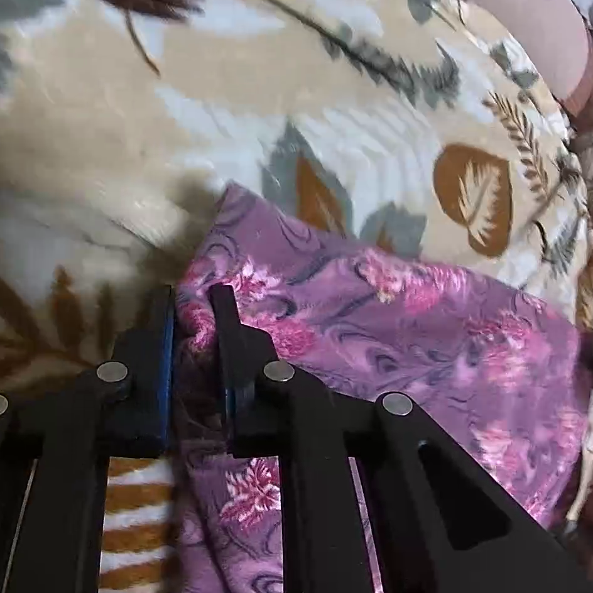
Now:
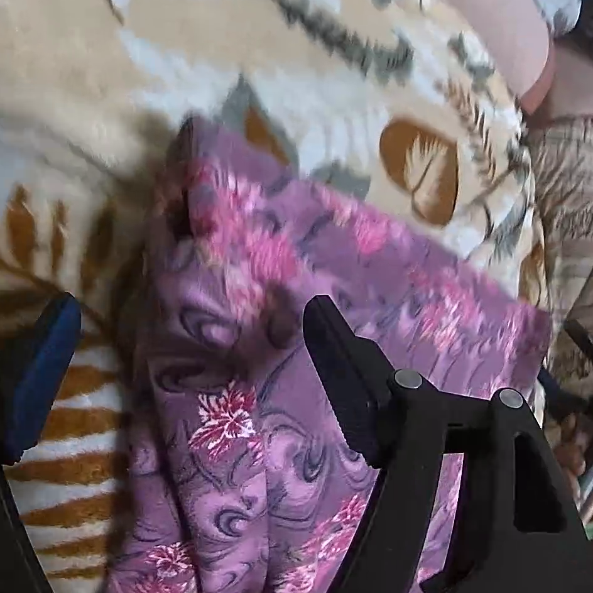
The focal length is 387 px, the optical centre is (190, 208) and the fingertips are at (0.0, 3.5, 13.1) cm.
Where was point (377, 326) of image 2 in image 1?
[429, 382]
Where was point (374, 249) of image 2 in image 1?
[423, 309]
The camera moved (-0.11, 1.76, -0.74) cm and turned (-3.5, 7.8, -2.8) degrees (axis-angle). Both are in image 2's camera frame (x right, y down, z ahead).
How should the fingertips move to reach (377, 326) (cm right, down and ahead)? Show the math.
Same point in image 1: (429, 382)
Lens distortion: too large to triangulate
Estimated depth ≈ 16.3 cm
Right of the camera ≈ 8.9 cm
Down from the camera ≈ 5.6 cm
Offset = (right, down, depth) − fingertips = (8.9, 5.6, 16.3) − (0.0, 3.5, 13.1) = (8.9, 2.1, 3.2) cm
Between the fingers? no
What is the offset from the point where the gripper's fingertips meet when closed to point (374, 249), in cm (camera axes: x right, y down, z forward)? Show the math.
Same point in image 1: (423, 309)
Lens distortion: too large to triangulate
Estimated depth ≈ 17.2 cm
Right of the camera ≈ 8.9 cm
Down from the camera ≈ 2.0 cm
Offset = (right, down, depth) − fingertips = (8.9, 2.0, 17.2) − (0.0, 3.5, 13.1) = (8.9, -1.5, 4.1) cm
Between the fingers? no
